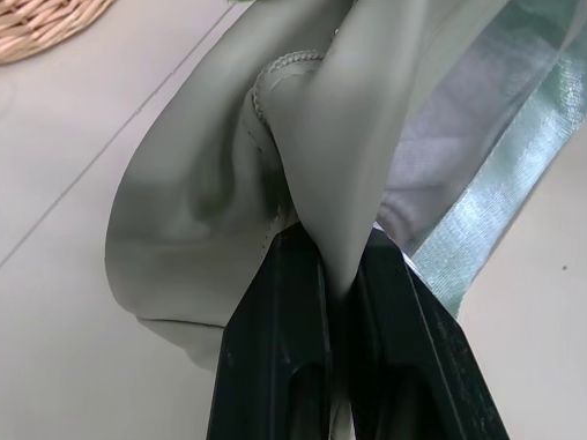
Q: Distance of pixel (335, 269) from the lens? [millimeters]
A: About 73 millimeters.
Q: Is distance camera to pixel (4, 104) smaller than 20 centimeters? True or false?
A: False.
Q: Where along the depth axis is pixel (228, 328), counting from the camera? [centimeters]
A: About 6.4 centimeters.
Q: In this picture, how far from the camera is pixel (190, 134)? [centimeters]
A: About 8.6 centimeters.
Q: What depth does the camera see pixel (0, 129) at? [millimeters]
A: About 309 millimeters.
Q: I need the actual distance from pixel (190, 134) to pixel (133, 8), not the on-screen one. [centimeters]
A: About 31.5 centimeters.
